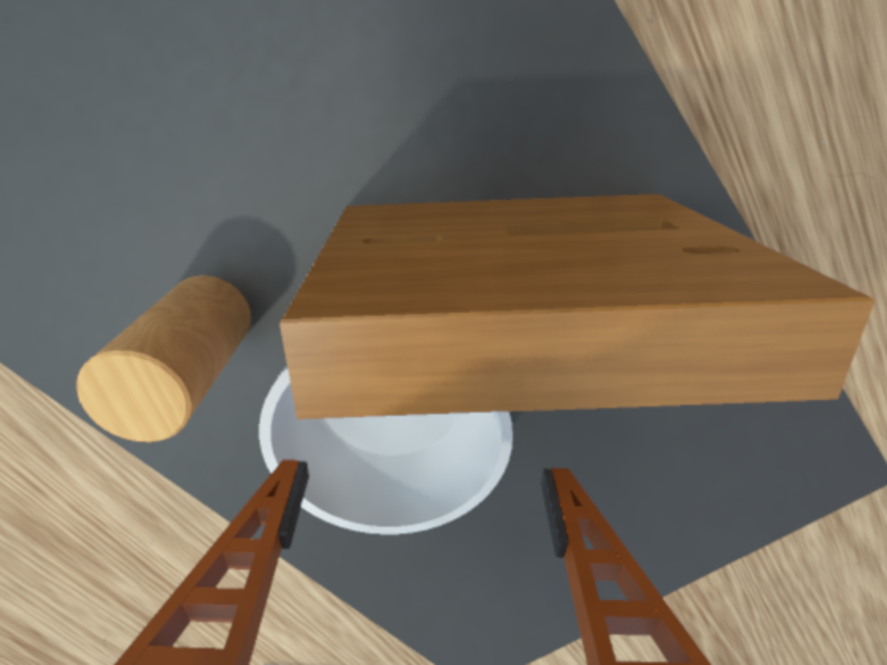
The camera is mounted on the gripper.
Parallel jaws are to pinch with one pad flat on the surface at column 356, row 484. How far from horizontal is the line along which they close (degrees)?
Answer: 27°
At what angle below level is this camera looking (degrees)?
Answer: 62°
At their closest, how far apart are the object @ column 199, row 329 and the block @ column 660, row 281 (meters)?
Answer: 0.040 m
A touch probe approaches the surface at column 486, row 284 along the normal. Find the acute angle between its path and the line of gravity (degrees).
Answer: 90°
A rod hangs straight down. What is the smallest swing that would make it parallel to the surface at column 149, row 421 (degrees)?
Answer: 90°
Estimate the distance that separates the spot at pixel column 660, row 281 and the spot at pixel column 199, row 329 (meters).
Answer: 0.123 m
